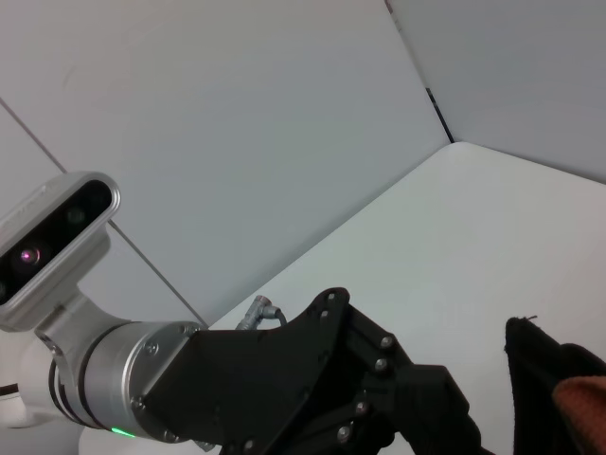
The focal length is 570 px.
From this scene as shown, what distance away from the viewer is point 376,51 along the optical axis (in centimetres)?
68.3

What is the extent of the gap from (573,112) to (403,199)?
0.719ft

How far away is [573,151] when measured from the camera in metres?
0.577

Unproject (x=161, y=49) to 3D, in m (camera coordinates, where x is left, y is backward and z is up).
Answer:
(0.150, -0.587, 0.182)

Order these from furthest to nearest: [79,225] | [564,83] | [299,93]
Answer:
[299,93]
[564,83]
[79,225]

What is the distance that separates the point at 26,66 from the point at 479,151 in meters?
0.499

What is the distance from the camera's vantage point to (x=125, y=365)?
0.227 m

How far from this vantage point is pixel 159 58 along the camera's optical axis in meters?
0.589

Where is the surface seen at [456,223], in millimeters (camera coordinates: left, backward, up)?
(-157, -611, 6)

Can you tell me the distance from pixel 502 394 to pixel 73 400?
0.989ft

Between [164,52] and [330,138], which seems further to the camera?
[330,138]

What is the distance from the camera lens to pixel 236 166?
66.4 centimetres

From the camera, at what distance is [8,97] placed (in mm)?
548

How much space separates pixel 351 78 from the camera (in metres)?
0.682

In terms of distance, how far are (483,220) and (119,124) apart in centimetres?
38.8

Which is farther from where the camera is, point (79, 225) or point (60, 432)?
point (60, 432)

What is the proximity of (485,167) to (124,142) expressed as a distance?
40.2 cm

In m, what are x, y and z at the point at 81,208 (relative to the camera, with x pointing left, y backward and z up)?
(0.093, -0.235, 0.008)

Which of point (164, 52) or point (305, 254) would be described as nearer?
point (164, 52)

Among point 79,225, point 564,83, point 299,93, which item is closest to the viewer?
point 79,225

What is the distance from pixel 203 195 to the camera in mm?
660

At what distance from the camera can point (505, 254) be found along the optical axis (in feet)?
1.755

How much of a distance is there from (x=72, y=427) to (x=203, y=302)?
21.6 centimetres
